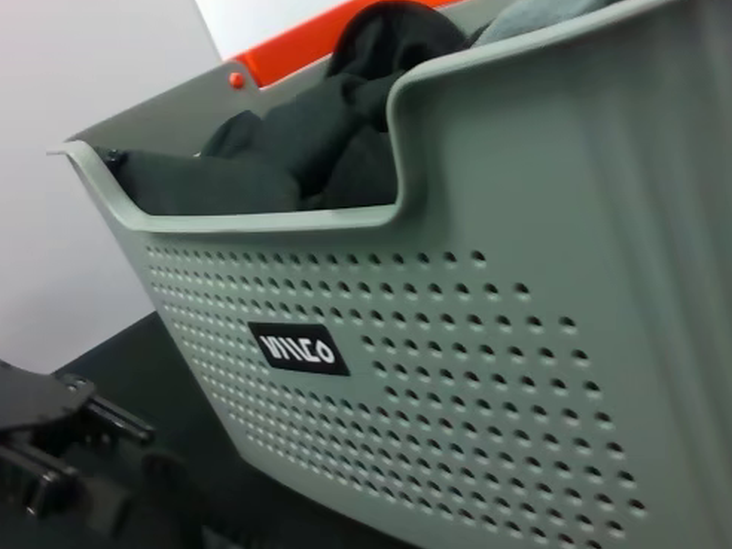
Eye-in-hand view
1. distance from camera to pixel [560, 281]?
Its depth is about 222mm.
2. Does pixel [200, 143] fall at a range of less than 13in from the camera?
Nope.
